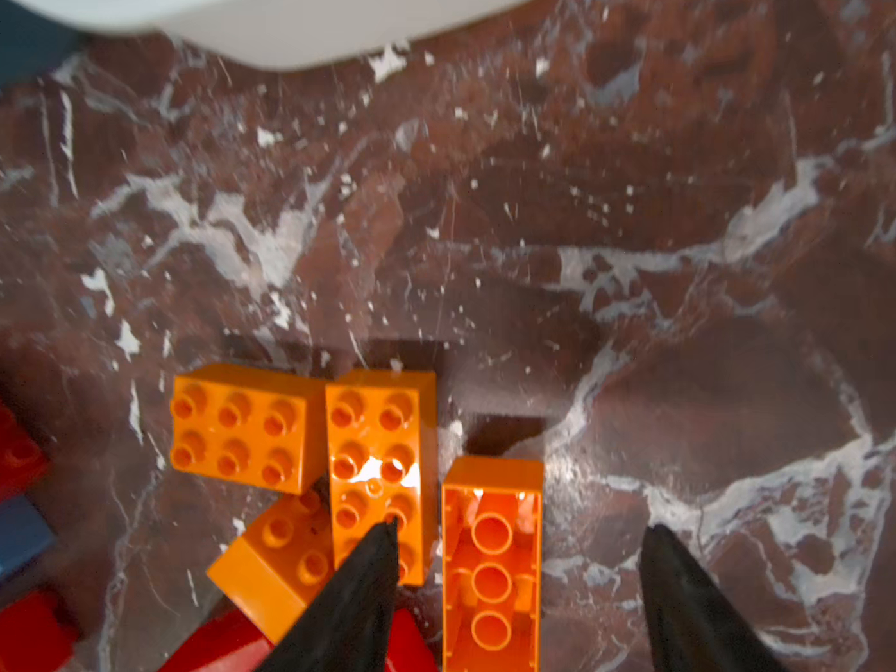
<question>Please identify whether the orange lego at pixel (x=492, y=490) or the glossy studded orange brick at pixel (x=249, y=414) is closer to the gripper's fingertips.
[A] the glossy studded orange brick [B] the orange lego</question>
<answer>[B] the orange lego</answer>
<question>If the orange lego at pixel (x=492, y=490) had to go to where the blue brick at pixel (x=5, y=540) is, what would the move be in the camera's left/right, up/down and forward/back directions?
[A] 19.4 centimeters to the left / 3.4 centimeters up / 3.5 centimeters forward [B] 19.4 centimeters to the right / 3.4 centimeters up / 3.5 centimeters forward [C] 19.4 centimeters to the left / 3.4 centimeters down / 3.5 centimeters forward [D] 19.4 centimeters to the right / 3.4 centimeters down / 3.5 centimeters forward</question>
<answer>[C] 19.4 centimeters to the left / 3.4 centimeters down / 3.5 centimeters forward</answer>
